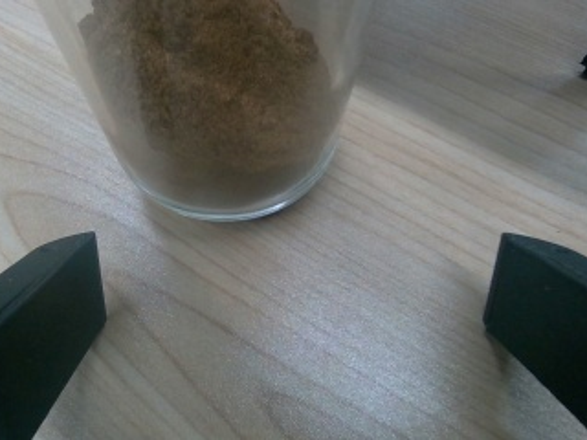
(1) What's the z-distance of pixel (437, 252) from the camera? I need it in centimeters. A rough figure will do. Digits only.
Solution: 9
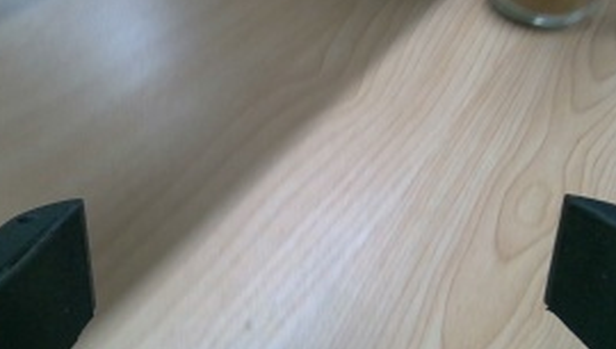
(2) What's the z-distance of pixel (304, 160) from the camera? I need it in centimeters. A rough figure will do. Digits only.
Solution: 25
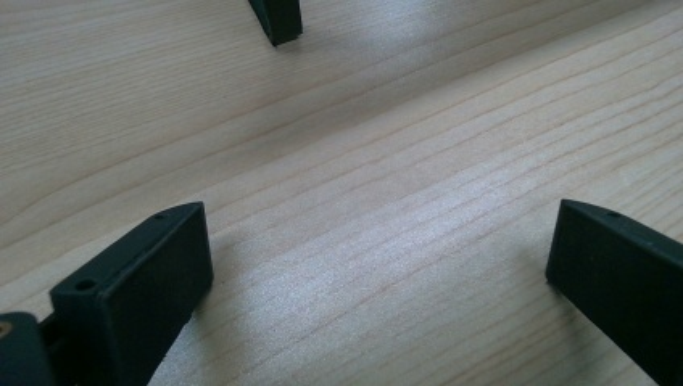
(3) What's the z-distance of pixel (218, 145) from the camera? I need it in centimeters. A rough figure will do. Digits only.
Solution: 16
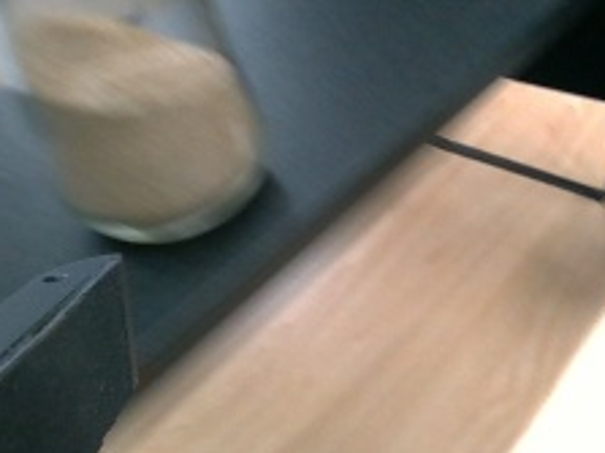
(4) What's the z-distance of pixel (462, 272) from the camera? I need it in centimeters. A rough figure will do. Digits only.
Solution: 43
